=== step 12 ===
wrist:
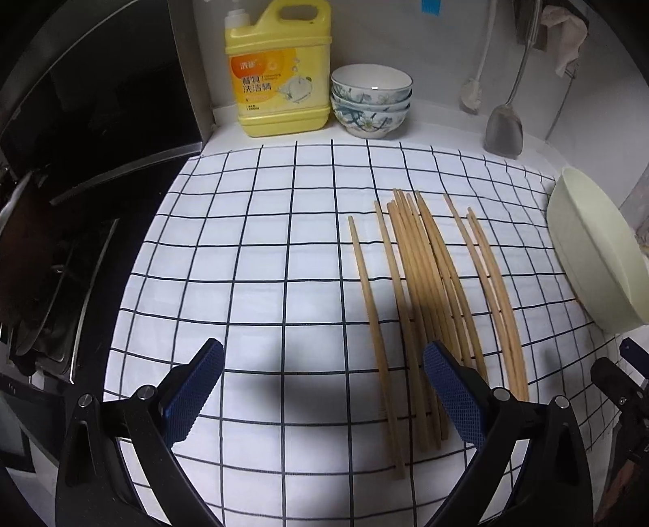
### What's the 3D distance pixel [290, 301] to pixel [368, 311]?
0.06 metres.

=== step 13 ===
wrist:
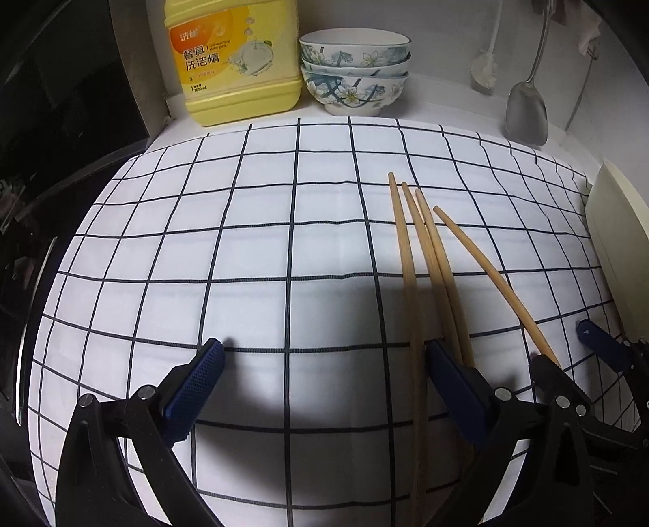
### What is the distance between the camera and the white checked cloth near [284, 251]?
0.14 metres.

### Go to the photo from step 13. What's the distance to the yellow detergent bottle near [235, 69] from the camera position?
0.18 metres.

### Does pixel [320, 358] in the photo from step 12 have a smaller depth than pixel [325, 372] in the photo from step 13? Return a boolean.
False

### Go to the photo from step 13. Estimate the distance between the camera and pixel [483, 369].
0.10 metres.

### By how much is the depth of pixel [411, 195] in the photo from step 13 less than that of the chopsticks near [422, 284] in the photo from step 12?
0.04 metres.

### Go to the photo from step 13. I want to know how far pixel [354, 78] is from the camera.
0.18 metres.

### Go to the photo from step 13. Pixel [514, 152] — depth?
0.20 metres.

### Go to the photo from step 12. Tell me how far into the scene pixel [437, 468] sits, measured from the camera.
0.13 metres.

